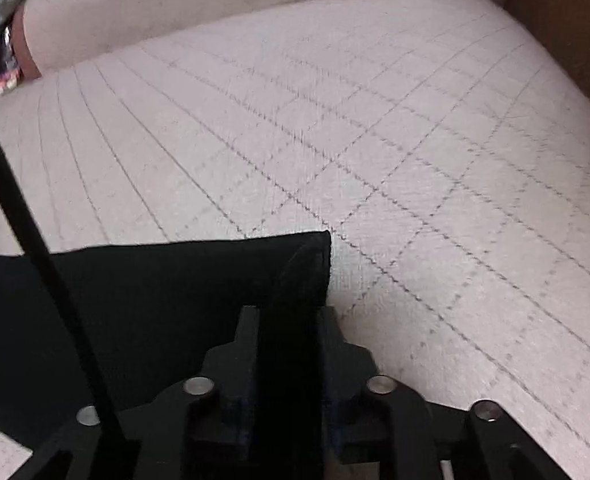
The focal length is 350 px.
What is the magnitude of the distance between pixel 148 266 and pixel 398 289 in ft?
0.402

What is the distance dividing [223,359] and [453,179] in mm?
164

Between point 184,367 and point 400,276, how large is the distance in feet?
0.348

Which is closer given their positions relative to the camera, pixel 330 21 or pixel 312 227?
pixel 312 227

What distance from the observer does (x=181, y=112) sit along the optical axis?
0.916ft

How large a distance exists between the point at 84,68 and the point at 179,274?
19.09 inches

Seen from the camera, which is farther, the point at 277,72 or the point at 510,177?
the point at 277,72

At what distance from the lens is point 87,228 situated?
0.223 metres

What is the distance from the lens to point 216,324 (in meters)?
0.145

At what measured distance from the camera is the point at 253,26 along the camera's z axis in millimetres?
370

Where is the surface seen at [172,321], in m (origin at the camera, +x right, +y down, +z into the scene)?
(-0.055, 0.037, 0.151)

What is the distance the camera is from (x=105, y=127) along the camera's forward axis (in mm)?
300

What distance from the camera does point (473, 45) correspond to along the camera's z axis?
0.910 feet

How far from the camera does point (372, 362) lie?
8.9cm

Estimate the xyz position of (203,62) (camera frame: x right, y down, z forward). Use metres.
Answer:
(-0.096, -0.188, 0.332)

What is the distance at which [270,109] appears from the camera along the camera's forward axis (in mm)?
255

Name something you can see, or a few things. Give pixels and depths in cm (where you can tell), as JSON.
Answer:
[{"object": "pants", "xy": [143, 297], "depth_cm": 16.0}, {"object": "black cable", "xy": [12, 188]}]

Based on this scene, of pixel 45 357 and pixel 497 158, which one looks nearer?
pixel 45 357
